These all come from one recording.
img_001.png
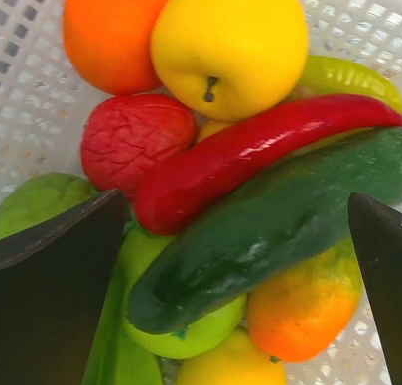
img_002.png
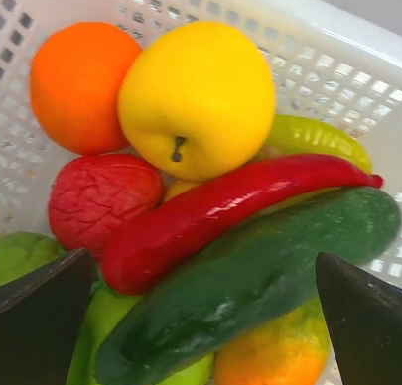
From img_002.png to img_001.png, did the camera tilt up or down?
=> Down
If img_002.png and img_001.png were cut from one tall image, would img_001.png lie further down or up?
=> Down
